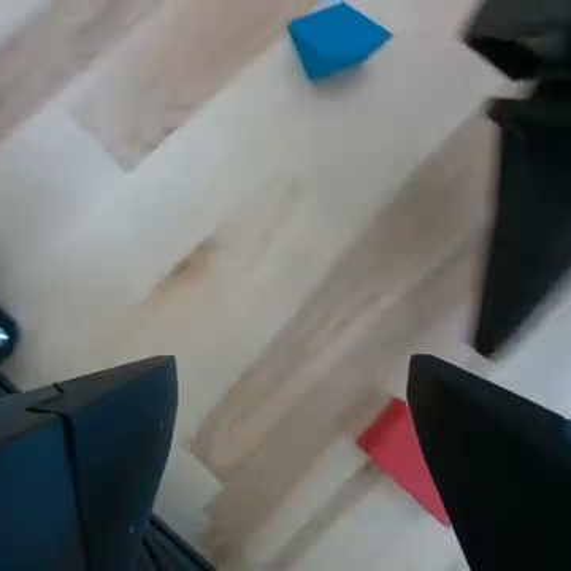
Q: Which side would I find the blue block at pixel (x=338, y=37) on relative to my fingers, left or right?
A: right
Q: Which side would I find the red block at pixel (x=387, y=441) on relative to my fingers, left or right?
A: right
Q: Looking down the gripper's axis, how far ahead of the tips is the blue block at pixel (x=338, y=37) in cm?
A: 15.4
Q: In the camera on the hand, the red block at pixel (x=387, y=441) is how much up or down from the gripper center line in cm? Count up as positive.
A: -9.7
Q: Forward distance along the gripper's axis, fingertips to the red block at pixel (x=387, y=441) in cm?
A: 11.0
